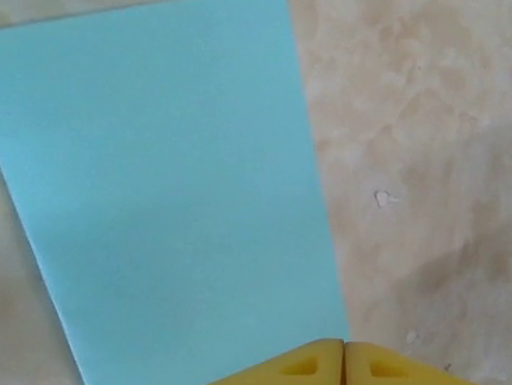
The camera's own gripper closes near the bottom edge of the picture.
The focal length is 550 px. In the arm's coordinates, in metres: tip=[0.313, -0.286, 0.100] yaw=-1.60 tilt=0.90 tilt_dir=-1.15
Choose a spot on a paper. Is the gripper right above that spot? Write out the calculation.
Paper: at (146, 126)
Where the gripper would land: (113, 270)
Offset right in the image ≈ 0.010 m
Offset up in the image ≈ 0.038 m
Image right, in the arm's axes = (cos(yaw), sin(yaw)) = (cos(-1.60), sin(-1.60)) = (-0.029, -1.000)
Image up, in the arm's axes = (-sin(yaw), cos(yaw)) = (1.000, -0.029)
Move = offset right × image right + offset up × image up = 0.010 × (-0.029, -1.000) + 0.038 × (1.000, -0.029) = (0.038, -0.011) m
Target = tip + move = (0.313, -0.286) + (0.038, -0.011) = (0.351, -0.297) m
Distance to move = √(0.038² + (-0.011)²) = 0.040 m
Lined up (within 0.02 m)? 0.040 ≥ 0.02, so no
